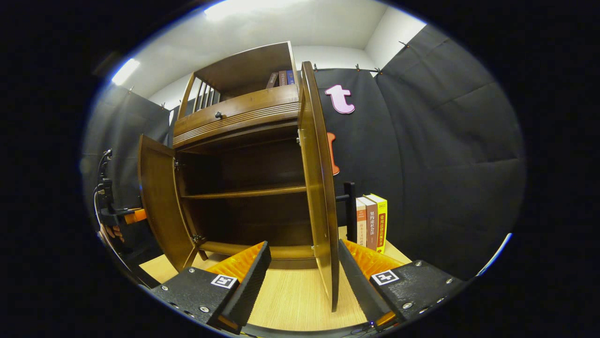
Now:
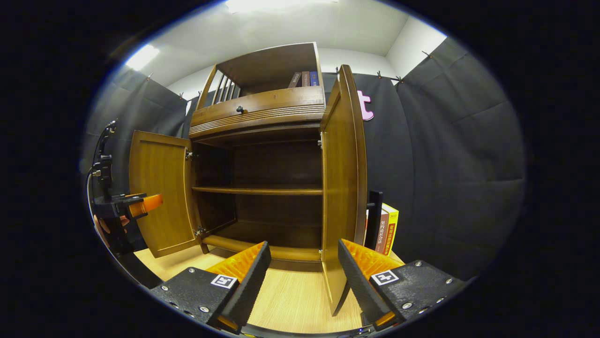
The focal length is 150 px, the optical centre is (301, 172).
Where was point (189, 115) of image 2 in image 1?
[172, 125]
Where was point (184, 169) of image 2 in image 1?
[174, 178]
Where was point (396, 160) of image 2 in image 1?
[382, 150]
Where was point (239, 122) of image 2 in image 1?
[220, 127]
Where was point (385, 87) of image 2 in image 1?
[364, 79]
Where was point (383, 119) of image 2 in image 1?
[365, 111]
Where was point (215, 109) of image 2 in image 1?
[196, 117]
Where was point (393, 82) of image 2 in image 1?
[373, 74]
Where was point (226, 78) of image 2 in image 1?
[205, 84]
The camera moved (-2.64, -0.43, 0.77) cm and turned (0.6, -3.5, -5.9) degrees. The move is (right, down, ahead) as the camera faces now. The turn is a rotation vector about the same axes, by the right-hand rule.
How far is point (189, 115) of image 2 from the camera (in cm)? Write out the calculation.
In image 1: (172, 125)
Lens distortion: too large to triangulate
Depth by eye ≈ 101.6 cm
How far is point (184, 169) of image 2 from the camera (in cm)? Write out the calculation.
In image 1: (174, 178)
Lens distortion: too large to triangulate
Depth by eye ≈ 50.3 cm
